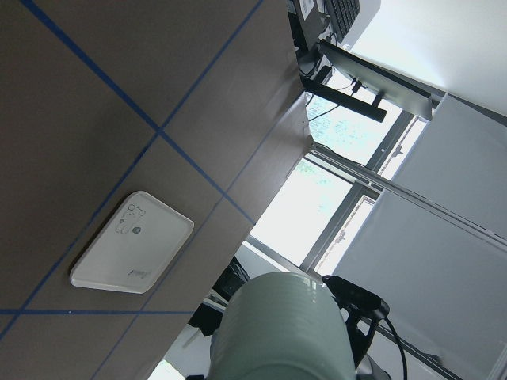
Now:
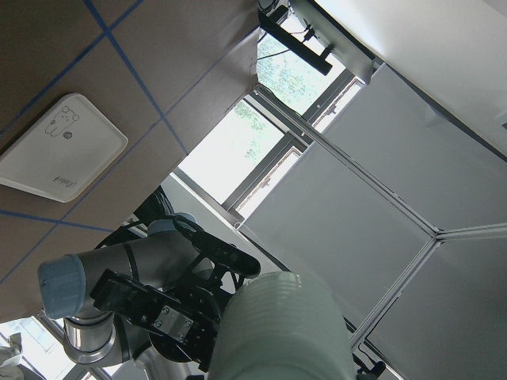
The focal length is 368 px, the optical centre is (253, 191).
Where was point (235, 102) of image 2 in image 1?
[294, 165]
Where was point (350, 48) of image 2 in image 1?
[402, 91]
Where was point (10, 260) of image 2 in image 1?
[98, 357]
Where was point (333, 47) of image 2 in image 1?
[383, 94]
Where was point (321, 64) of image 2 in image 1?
[374, 112]
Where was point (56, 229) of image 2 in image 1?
[138, 319]
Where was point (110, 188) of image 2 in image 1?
[184, 271]
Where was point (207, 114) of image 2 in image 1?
[267, 182]
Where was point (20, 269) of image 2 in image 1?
[109, 364]
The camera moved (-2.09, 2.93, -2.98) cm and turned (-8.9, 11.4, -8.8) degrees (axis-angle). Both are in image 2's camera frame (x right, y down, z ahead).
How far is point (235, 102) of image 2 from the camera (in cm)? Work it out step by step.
In image 1: (294, 165)
Lens distortion: small
Without the rotation = (294, 165) rotated by (8.9, -11.4, 8.8) degrees = (229, 108)
Disparity in x = 229 - 235 = -6 px, too small to triangulate
Depth by eye ~ 143.5 cm
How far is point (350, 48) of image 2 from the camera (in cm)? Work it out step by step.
In image 1: (402, 91)
Lens distortion: small
Without the rotation = (402, 91) rotated by (8.9, -11.4, 8.8) degrees = (345, 54)
Disparity in y = 54 - 48 = 6 px, too small to triangulate
Depth by eye ~ 100.9 cm
